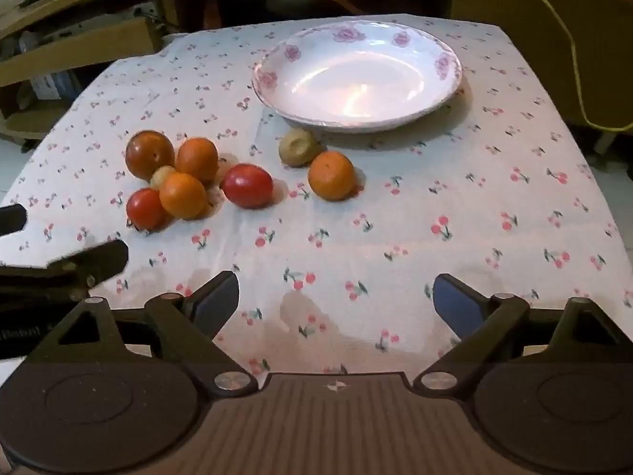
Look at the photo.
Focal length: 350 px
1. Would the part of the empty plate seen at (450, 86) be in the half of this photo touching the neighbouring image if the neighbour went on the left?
No.
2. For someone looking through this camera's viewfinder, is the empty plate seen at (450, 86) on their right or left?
Right.
